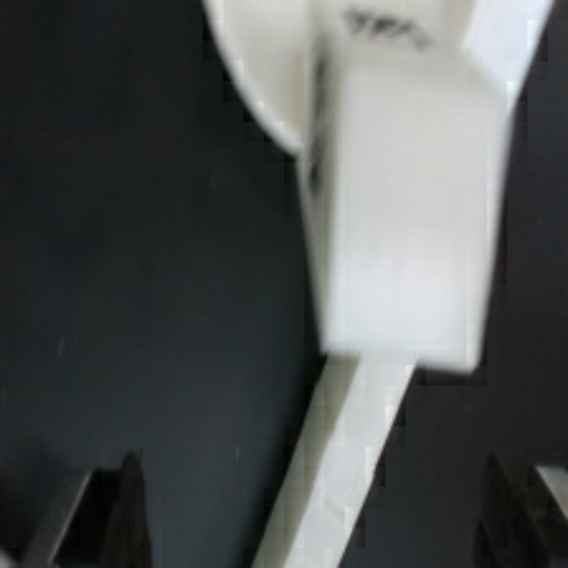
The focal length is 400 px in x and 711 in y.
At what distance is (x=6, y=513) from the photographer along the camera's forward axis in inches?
7.26

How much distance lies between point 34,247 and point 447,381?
7.40 inches

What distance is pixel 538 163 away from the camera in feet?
0.592

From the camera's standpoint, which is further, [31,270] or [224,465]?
[224,465]

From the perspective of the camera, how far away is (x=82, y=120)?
159mm

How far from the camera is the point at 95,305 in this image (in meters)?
0.172

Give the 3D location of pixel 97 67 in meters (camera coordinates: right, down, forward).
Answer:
(-0.074, -0.047, 0.157)

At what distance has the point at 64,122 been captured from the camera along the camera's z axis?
0.521 feet

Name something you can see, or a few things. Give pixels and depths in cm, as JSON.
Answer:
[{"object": "white bar", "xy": [343, 457], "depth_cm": 16.3}, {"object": "seat", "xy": [267, 64], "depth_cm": 15.3}]

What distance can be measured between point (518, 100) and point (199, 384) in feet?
0.518

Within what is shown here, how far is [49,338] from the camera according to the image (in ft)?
0.567

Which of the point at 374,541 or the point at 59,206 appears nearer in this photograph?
the point at 59,206

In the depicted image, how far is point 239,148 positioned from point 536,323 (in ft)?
0.488

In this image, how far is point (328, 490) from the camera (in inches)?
6.51

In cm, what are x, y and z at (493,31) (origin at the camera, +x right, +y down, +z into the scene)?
(7.2, -4.9, 14.1)

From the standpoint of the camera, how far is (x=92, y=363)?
0.580 feet

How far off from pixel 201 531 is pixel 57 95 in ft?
0.414
